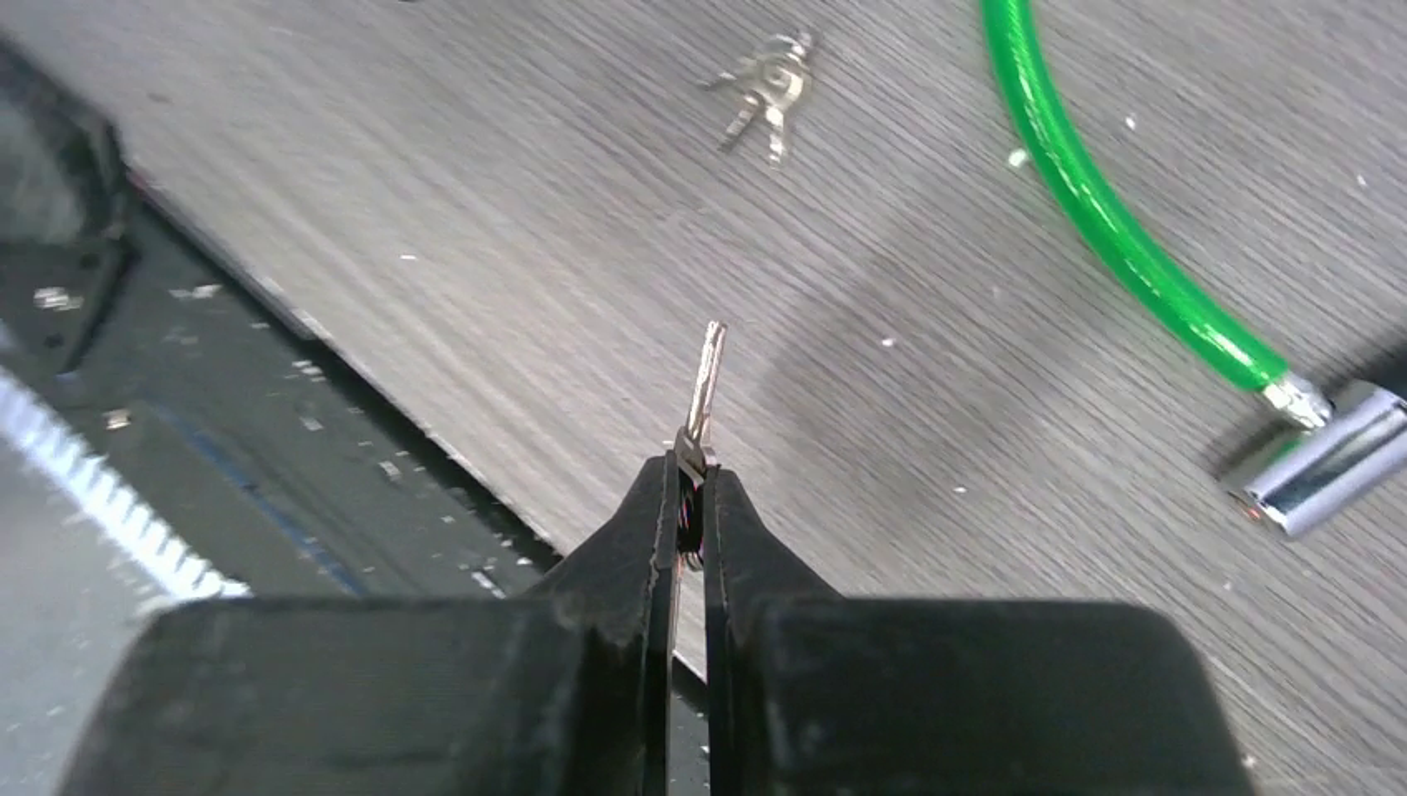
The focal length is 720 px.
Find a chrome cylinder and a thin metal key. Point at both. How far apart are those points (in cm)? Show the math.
Chrome cylinder: at (1316, 468), depth ~ 17.6 cm
Thin metal key: at (769, 78), depth ~ 21.5 cm
Offset across the image ~ 17.4 cm
Depth offset = 21.5 - 17.6 = 3.9 cm
Straight-line distance = sqrt(offset across the image**2 + depth offset**2) = sqrt(17.4**2 + 3.9**2) = 17.8 cm
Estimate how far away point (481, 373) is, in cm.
25.5
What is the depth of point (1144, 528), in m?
0.205
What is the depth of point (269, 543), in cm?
28.5
